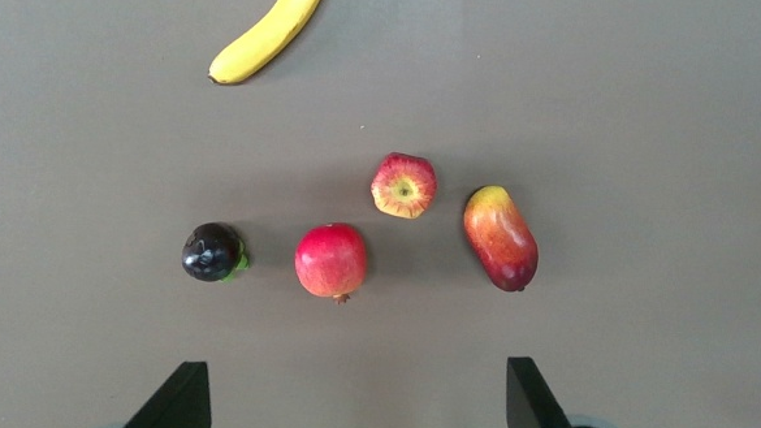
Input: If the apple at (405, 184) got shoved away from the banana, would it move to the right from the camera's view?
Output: yes
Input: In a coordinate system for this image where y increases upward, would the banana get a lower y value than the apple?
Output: no
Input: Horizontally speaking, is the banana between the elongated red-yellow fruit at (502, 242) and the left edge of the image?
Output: yes
